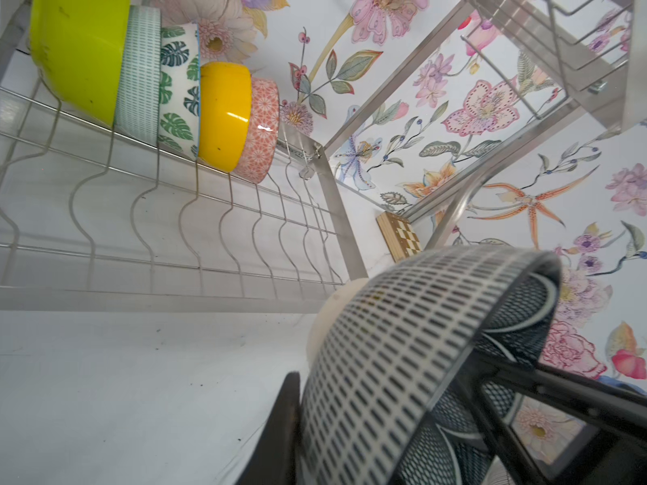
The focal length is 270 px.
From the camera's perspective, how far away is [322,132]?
1.892ft

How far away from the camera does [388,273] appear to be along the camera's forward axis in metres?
0.083

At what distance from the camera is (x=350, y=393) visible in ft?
0.202

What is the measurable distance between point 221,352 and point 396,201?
661 mm

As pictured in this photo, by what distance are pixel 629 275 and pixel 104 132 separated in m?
0.834

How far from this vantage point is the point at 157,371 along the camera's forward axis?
219mm

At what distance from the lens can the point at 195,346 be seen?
0.247 metres

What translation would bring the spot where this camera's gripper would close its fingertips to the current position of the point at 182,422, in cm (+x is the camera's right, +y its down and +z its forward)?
(-10.9, 8.3, 12.0)

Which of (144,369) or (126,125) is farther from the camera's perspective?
(126,125)

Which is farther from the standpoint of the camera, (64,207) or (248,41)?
(248,41)

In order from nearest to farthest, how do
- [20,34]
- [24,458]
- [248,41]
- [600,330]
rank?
[24,458], [20,34], [248,41], [600,330]

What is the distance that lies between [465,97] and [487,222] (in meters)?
0.295

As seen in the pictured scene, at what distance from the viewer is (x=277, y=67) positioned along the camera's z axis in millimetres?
456

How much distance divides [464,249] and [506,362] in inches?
3.05

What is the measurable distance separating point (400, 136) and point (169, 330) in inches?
23.01

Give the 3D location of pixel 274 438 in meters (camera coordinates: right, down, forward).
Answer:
(-0.012, 0.044, 0.067)

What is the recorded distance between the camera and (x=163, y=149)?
10.78 inches

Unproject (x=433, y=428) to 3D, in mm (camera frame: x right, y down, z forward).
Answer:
(53, 83, 134)

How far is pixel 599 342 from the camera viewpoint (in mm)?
512

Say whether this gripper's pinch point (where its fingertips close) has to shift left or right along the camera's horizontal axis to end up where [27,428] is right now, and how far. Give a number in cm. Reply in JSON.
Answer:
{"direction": "left", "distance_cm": 17.4}

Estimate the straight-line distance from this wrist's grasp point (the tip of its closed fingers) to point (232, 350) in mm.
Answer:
201

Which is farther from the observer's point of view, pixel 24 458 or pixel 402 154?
pixel 402 154

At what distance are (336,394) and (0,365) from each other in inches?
8.99

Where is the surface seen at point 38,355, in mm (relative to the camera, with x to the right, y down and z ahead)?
(-188, 69, 178)

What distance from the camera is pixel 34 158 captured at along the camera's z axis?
22.8 centimetres

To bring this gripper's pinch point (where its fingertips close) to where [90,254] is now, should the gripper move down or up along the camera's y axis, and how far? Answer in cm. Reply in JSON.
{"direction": "up", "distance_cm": 4.0}

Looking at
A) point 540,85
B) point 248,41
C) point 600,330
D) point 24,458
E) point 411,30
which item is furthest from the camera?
point 540,85
